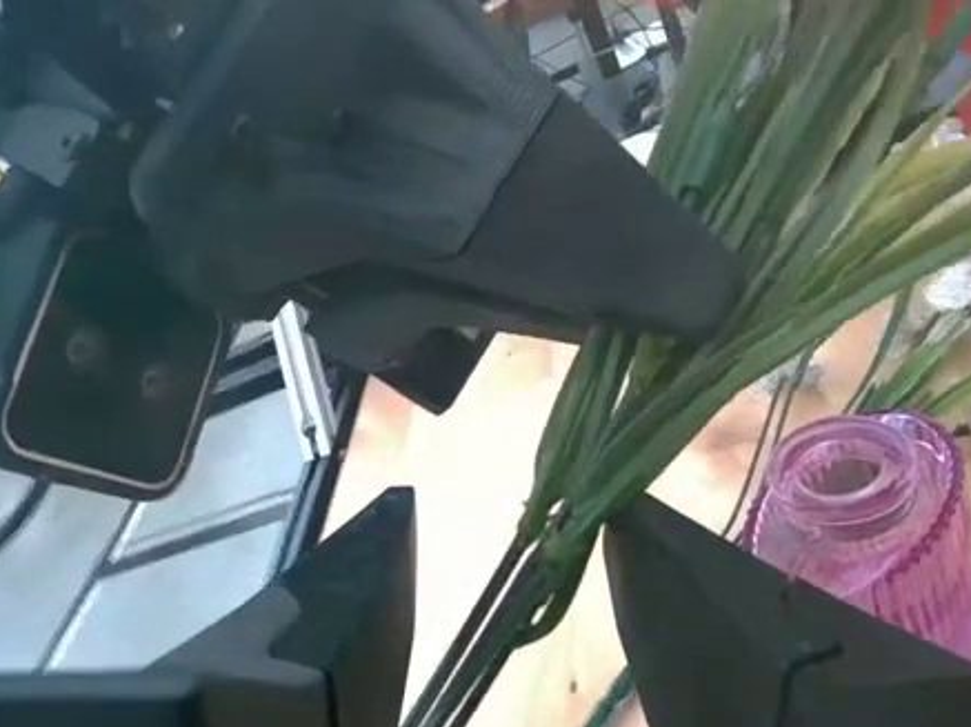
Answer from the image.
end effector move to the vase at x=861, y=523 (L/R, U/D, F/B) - right 8.5 cm; down 3.1 cm; forward 5.1 cm
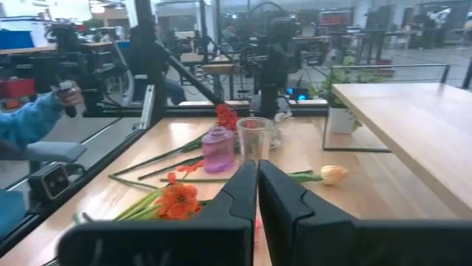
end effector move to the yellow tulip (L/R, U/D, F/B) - right 15.5 cm; down 14.7 cm; forward 25.0 cm
